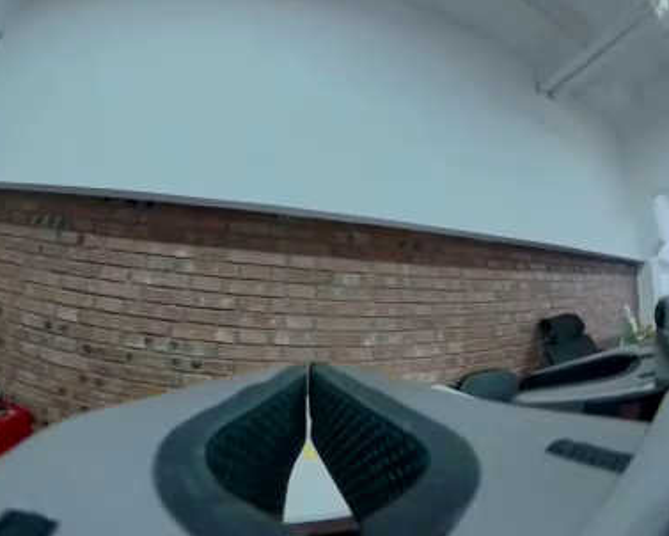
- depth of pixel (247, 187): 84.6 centimeters
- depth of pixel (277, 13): 98.3 centimeters
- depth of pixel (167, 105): 77.8 centimeters
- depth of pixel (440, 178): 111.8 centimeters
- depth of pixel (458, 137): 120.3 centimeters
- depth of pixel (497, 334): 127.9 centimeters
